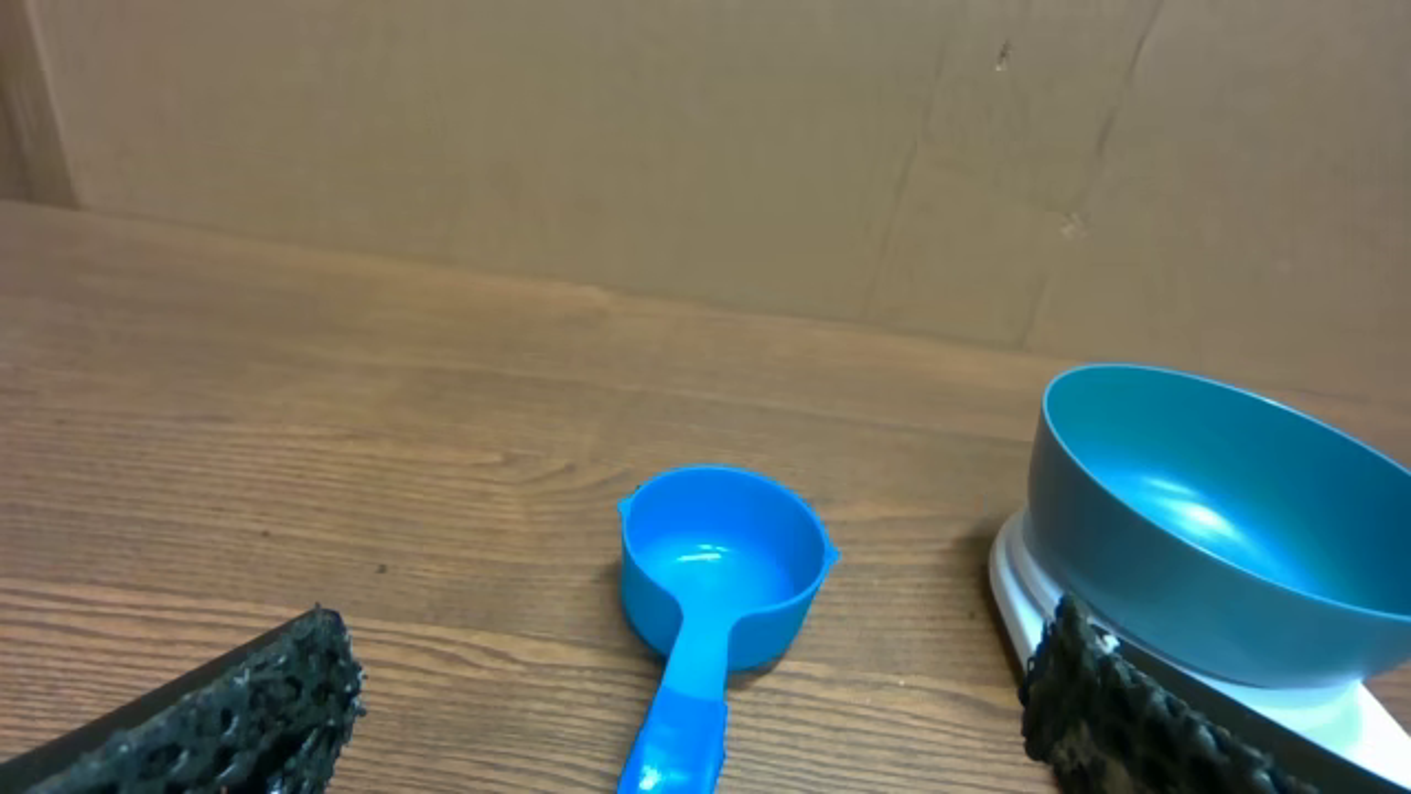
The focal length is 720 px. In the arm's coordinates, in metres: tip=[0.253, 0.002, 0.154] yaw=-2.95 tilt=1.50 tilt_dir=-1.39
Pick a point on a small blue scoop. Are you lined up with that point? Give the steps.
Small blue scoop: at (728, 550)
Where the gripper would land if lowered straight down: below the image
Offset right in the image ≈ 0.035 m
Offset up in the image ≈ 0.188 m
Image right, in the arm's axes = (cos(yaw), sin(yaw)) = (cos(-2.95), sin(-2.95)) = (-0.982, -0.190)
Image up, in the arm's axes = (-sin(yaw), cos(yaw)) = (0.190, -0.982)
Move = offset right × image right + offset up × image up = 0.035 × (-0.982, -0.190) + 0.188 × (0.190, -0.982) = (0.001, -0.191) m
Target = tip + move = (0.253, 0.002) + (0.001, -0.191) = (0.254, -0.189) m
Distance to move = √(0.001² + (-0.191)²) = 0.191 m
Lined up (within 0.02 m)? 0.191 ≥ 0.02, so no
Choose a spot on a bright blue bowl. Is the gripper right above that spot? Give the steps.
Bright blue bowl: at (1222, 514)
Where the gripper would land if lowered straight down: below the image
Offset right in the image ≈ 0.288 m
Offset up in the image ≈ 0.220 m
Image right, in the arm's axes = (cos(yaw), sin(yaw)) = (cos(-2.95), sin(-2.95)) = (-0.982, -0.190)
Image up, in the arm's axes = (-sin(yaw), cos(yaw)) = (0.190, -0.982)
Move = offset right × image right + offset up × image up = 0.288 × (-0.982, -0.190) + 0.220 × (0.190, -0.982) = (-0.241, -0.271) m
Target = tip + move = (0.253, 0.002) + (-0.241, -0.271) = (0.012, -0.269) m
Distance to move = √((-0.241)² + (-0.271)²) = 0.363 m
Lined up (within 0.02 m)? 0.363 ≥ 0.02, so no
